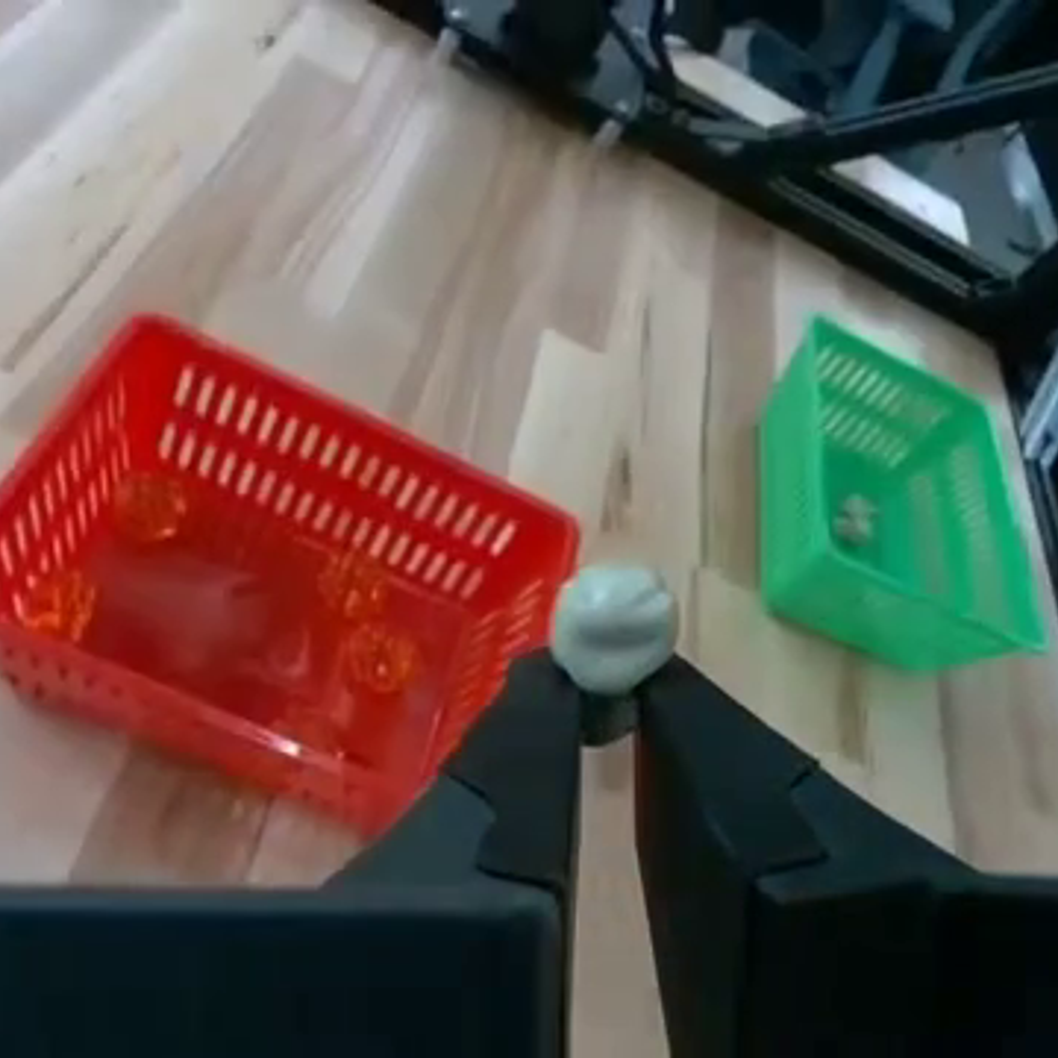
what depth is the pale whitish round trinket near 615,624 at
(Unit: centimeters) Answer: Looks like 9.7 cm.
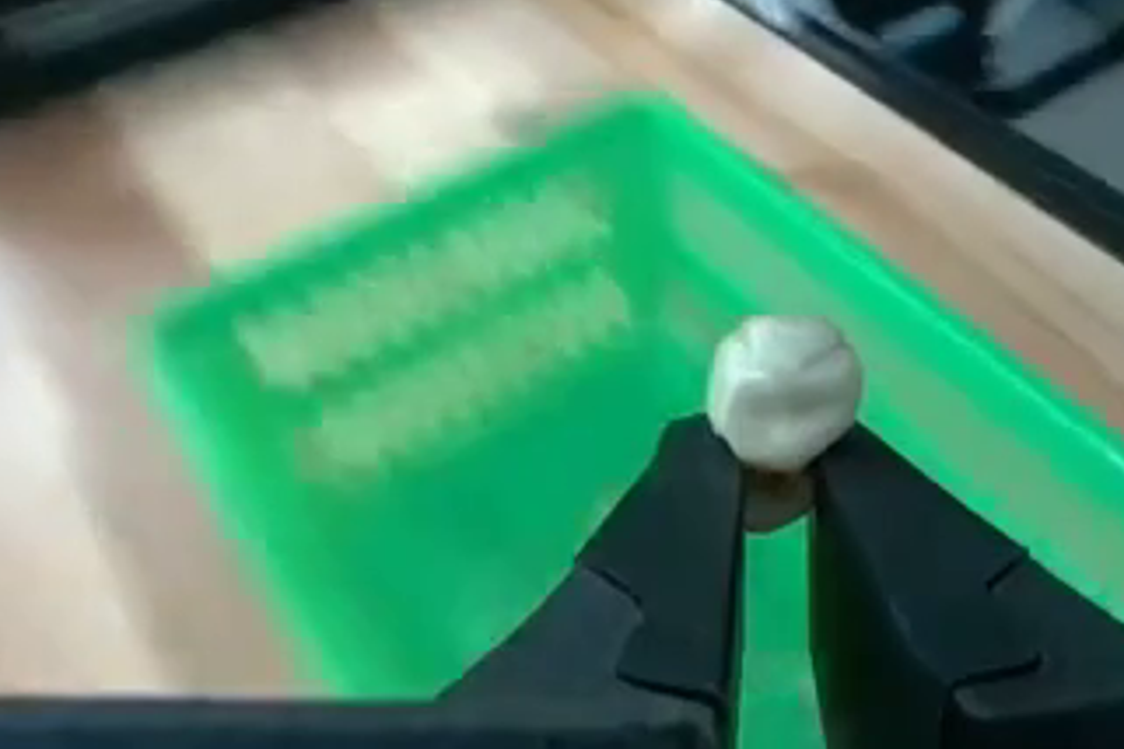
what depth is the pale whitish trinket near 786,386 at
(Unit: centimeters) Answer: Looks like 9.7 cm.
